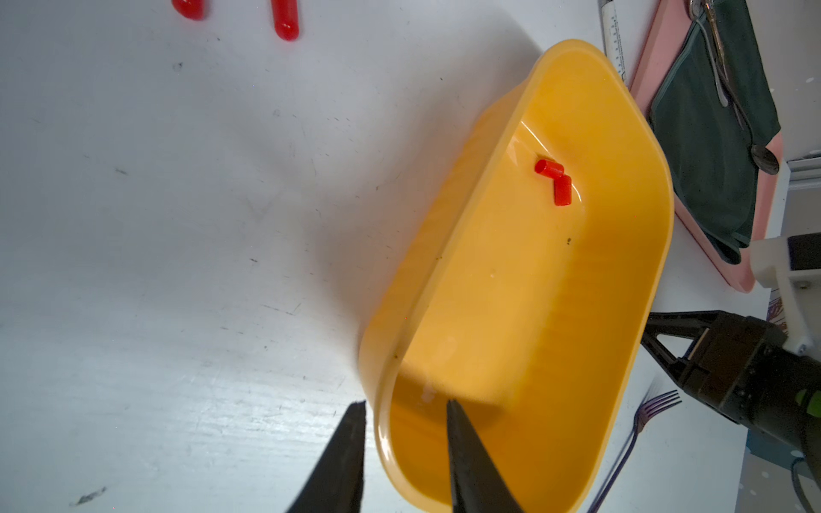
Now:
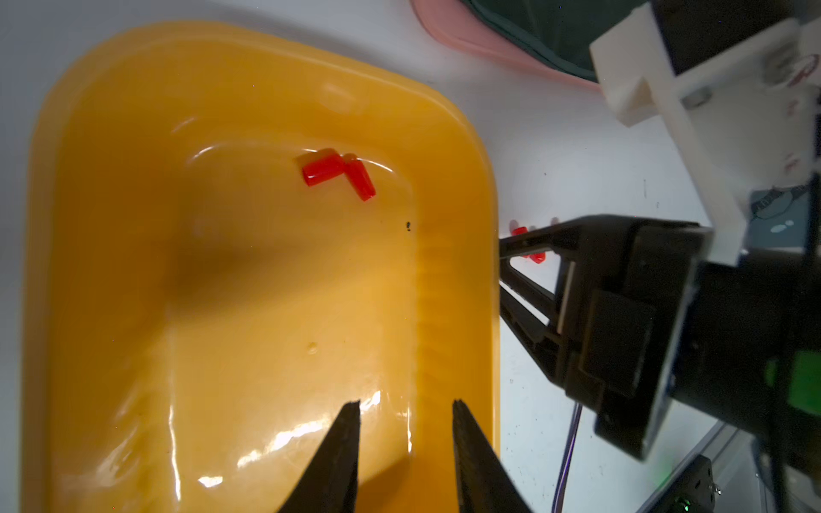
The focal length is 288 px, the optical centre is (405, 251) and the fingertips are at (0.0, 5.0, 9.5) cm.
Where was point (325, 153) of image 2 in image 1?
[554, 161]
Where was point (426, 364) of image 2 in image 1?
[547, 341]
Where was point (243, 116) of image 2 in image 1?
[544, 110]
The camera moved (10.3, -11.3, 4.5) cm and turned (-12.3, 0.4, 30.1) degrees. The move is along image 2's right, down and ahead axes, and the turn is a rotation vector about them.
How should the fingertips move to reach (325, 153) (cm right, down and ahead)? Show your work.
Same point in image 1: (554, 161)
Lens distortion: small
Corrected for the turn = (554, 161) rotated by (12.3, -0.4, -30.1) degrees = (480, 17)
Disparity in x = 480 - 325 = 155 px
Pixels from centre = 480 - 405 = 75 px
Depth = (focal length * move right - pixels from centre * move ahead) / disparity = (288 * 10.3 - 75 * 4.5) / 155 = (2966.4 - 337.5) / 155 = 2628.9 / 155 = 17.0 cm
Right of the camera: about -4.7 cm
Down from the camera: about -5.4 cm
Offset = (right, down, depth) - fingertips = (-4.7, -5.4, 17.0) - (0.0, 5.0, 9.5) = (-4.7, -10.4, 7.5) cm
Is that point where the fingertips would close? no
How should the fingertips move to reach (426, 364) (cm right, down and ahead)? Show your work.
Same point in image 1: (547, 341)
Lens distortion: small
Corrected for the turn = (547, 341) rotated by (12.3, -0.4, -30.1) degrees = (552, 199)
Disparity in y = 199 - 364 = -165 px
Pixels from centre = 199 - 251 = -52 px
Depth = (focal length * move down - pixels from centre * move ahead) / disparity = (288 * (-11.3) - (-52) * 4.5) / (-165) = (-3254.4 - (-234)) / (-165) = -3020.4 / (-165) = 18.3 cm
Right of the camera: about 1.3 cm
Down from the camera: about 6.7 cm
Offset = (right, down, depth) - fingertips = (1.3, 6.7, 18.3) - (0.0, 5.0, 9.5) = (1.3, 1.7, 8.8) cm
Is that point where the fingertips would close? no
